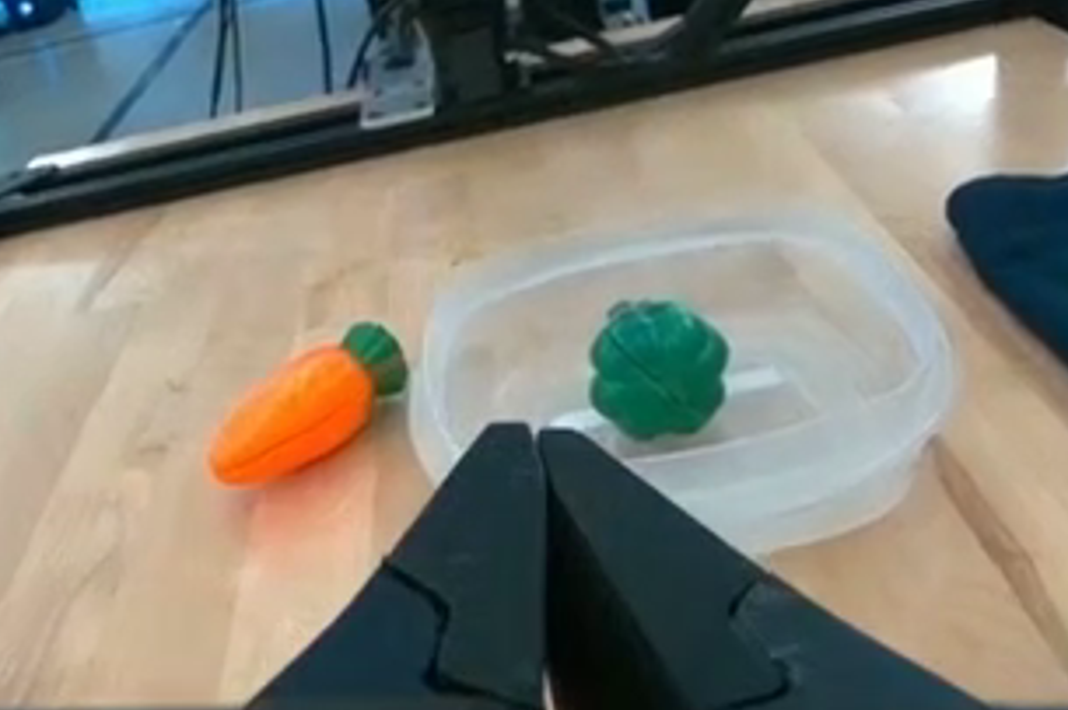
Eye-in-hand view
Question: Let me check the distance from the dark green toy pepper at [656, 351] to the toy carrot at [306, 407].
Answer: 13.9 cm

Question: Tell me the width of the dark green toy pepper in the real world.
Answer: 4.5 cm

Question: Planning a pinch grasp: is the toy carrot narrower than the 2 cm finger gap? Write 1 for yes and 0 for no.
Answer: 0

